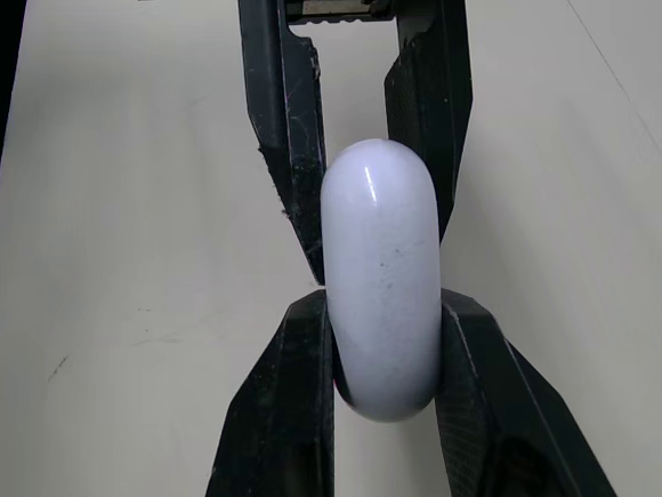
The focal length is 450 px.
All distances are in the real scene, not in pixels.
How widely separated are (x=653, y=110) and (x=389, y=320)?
0.286 metres

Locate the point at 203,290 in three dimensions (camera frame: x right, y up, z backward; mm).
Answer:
(-64, -22, -227)

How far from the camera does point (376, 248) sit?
7.2cm

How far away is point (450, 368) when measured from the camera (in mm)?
71

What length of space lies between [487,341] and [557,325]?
0.540ft

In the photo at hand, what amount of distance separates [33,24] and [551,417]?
402 millimetres

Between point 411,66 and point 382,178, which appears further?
point 411,66

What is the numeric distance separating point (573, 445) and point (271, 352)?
4.5cm

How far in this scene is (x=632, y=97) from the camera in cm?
27.0

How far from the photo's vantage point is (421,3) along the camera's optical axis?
0.102m

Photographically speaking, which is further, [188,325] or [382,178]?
[188,325]

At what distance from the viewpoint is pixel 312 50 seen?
0.307ft

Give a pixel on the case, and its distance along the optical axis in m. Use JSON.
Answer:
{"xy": [382, 278], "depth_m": 0.072}

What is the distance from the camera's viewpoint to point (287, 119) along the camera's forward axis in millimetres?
92

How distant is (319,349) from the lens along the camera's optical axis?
68 mm

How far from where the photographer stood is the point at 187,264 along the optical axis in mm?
234

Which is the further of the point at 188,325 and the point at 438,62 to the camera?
the point at 188,325

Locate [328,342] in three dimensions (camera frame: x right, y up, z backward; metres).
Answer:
(0.000, -0.015, -0.072)
